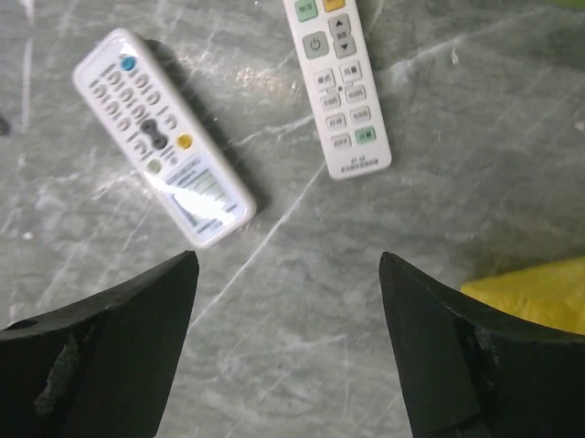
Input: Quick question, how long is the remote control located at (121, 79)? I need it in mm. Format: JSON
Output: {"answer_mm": 130}
